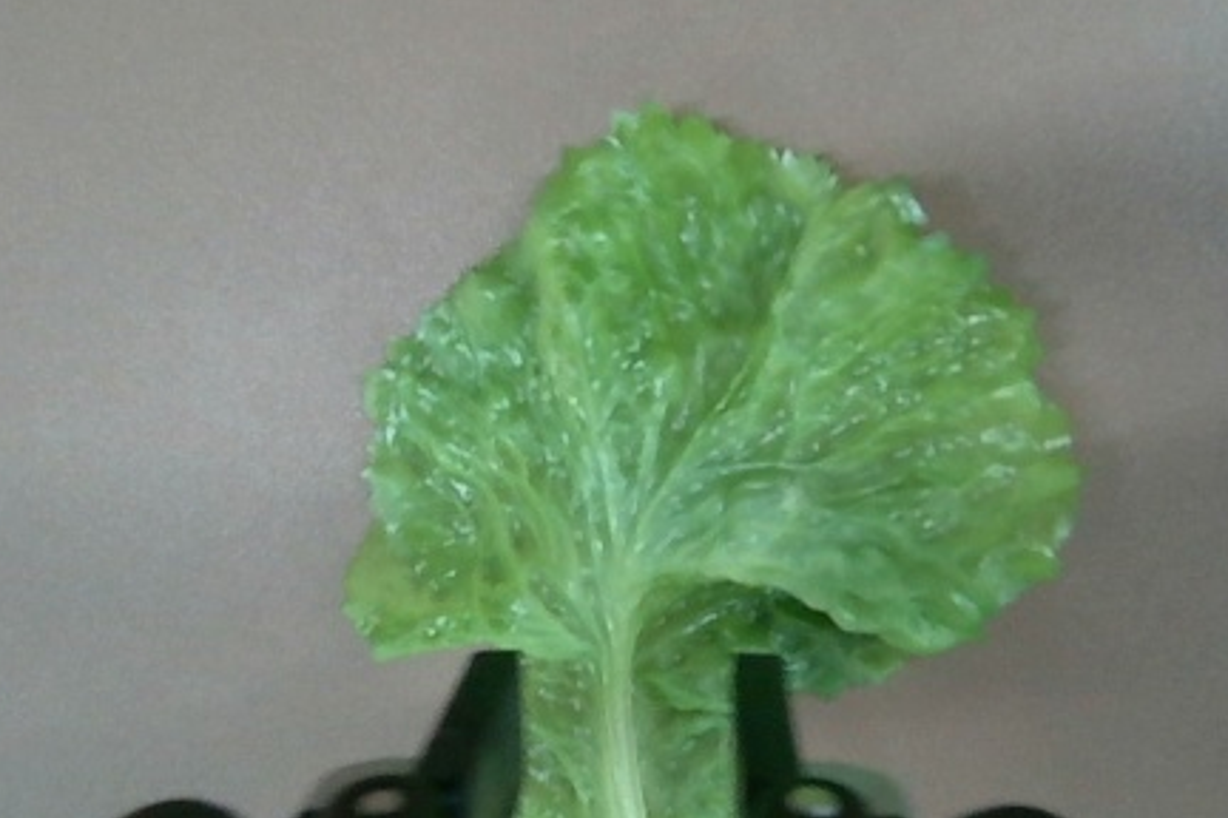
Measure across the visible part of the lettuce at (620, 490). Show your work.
Physical size ≈ 10.8 cm
Opposite edges: (421, 325), (854, 684)
Size in the image = √((854 − 421)² + (684 − 325)²) = 562 px
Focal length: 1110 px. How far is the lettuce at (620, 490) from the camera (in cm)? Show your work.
Depth = focal length × physical size ÷ size in the image = 1110 × 10.8 ÷ 562 = 21.3 cm
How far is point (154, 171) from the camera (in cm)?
21.8
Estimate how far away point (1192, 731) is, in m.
0.205
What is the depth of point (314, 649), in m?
0.221
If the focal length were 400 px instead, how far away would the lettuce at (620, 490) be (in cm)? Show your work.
Depth = focal length × physical size ÷ size in the image = 400 × 10.8 ÷ 562 = 7.7 cm
